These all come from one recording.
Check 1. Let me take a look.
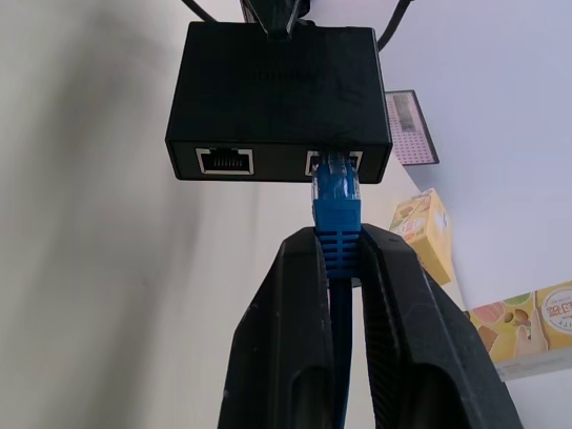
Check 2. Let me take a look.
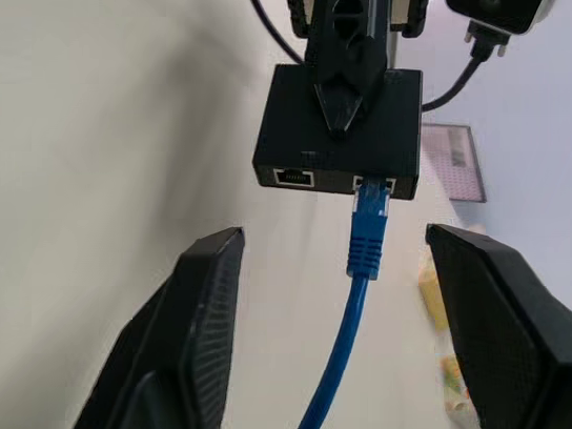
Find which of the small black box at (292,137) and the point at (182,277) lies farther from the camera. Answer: The small black box at (292,137)
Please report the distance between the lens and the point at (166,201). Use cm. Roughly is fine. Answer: 20 cm
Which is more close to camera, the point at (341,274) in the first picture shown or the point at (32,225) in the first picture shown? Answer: The point at (341,274) in the first picture shown
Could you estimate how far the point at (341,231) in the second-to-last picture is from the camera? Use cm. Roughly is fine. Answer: 10 cm
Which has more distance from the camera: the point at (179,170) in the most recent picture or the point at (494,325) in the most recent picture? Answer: The point at (179,170) in the most recent picture
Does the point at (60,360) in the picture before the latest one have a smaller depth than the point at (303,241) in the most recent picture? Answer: Yes
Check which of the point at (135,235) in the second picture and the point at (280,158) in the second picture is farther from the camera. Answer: The point at (135,235) in the second picture
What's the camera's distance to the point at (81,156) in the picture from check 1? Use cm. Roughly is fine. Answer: 19 cm
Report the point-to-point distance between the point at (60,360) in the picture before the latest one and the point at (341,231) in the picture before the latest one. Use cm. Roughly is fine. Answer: 12 cm
